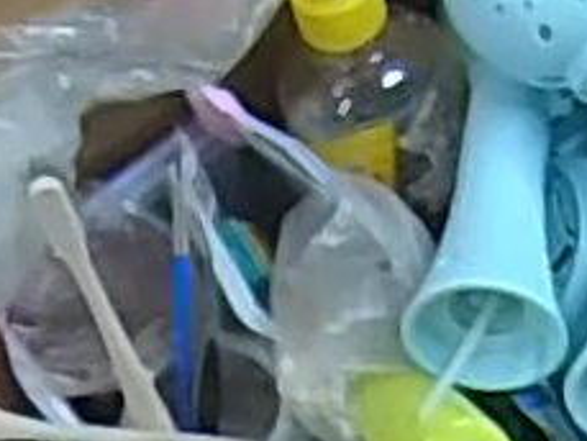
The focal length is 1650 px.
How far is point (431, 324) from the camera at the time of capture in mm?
518

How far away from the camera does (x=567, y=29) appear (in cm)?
51.6

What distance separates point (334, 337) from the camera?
0.540 meters

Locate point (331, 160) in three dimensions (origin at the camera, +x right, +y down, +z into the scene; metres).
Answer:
(0.014, -0.021, 0.582)

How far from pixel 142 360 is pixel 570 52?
0.559ft

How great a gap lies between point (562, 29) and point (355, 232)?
101mm

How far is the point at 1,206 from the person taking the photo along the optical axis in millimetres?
502

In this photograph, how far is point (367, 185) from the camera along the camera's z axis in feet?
1.889

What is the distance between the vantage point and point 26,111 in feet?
1.636

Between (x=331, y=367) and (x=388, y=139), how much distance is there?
0.280 ft

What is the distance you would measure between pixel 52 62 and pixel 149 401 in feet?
0.378

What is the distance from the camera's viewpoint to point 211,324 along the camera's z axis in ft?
1.752

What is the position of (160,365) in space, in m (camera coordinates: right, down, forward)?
(-0.043, 0.047, 0.549)

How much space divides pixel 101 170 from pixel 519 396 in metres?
0.166

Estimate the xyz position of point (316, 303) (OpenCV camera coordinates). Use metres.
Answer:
(0.008, 0.027, 0.548)

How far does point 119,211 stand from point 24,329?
5.2cm

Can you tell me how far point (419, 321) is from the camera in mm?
516

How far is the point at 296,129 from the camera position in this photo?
0.603 meters
